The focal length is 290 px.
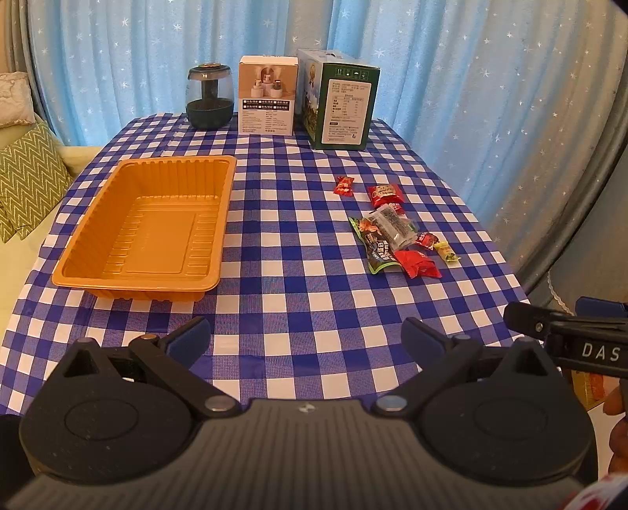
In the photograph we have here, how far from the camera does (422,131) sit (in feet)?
2.934

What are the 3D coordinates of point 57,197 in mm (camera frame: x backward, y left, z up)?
(-881, 1044, 211)

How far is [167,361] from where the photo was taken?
0.074 m

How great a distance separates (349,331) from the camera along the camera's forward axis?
326 millimetres

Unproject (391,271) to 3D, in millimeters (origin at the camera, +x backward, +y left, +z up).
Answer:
(-397, -119, -32)

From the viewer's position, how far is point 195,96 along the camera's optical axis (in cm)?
62.7

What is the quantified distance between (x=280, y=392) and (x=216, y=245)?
0.171 meters

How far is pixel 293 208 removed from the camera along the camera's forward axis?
1.552 feet

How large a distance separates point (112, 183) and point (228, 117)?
1.273 ft

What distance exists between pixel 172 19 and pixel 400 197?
0.928 meters

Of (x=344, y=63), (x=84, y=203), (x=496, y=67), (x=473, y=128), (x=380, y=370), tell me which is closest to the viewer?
(x=380, y=370)

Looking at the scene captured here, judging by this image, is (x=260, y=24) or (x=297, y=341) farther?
(x=260, y=24)

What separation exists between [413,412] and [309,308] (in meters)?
0.289

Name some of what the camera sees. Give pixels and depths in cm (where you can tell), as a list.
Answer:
- dark glass jar (208, 96)
- orange tray (98, 219): 34.1 cm
- white box (267, 100): 60.7 cm
- green box (345, 102): 55.9 cm

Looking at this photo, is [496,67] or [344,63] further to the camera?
[496,67]

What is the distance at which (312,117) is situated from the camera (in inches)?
23.73

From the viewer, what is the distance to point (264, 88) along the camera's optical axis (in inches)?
23.11

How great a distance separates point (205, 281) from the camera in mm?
276
